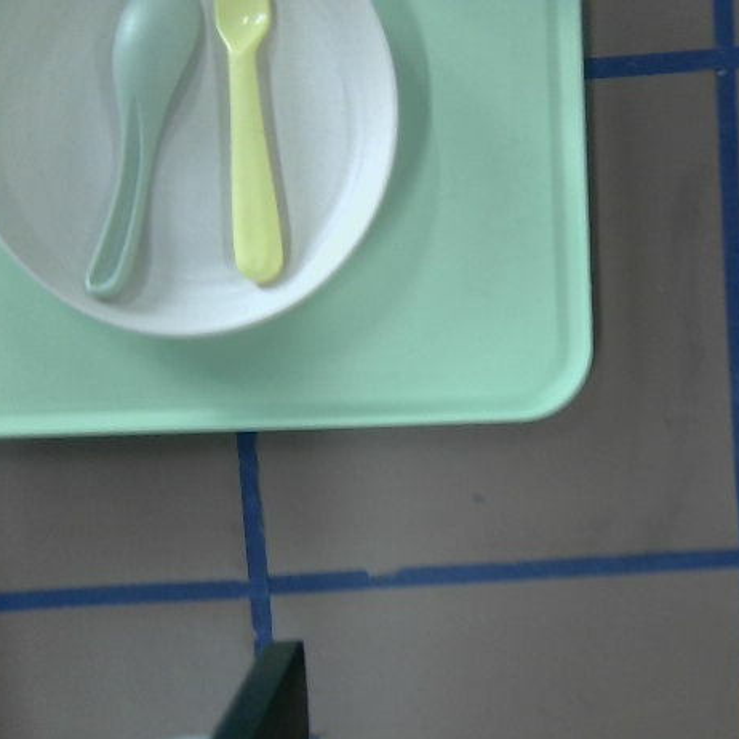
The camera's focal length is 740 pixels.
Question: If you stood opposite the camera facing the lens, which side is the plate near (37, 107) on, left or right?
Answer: Right

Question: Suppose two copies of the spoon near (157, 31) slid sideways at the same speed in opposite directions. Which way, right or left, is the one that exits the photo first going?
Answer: Left

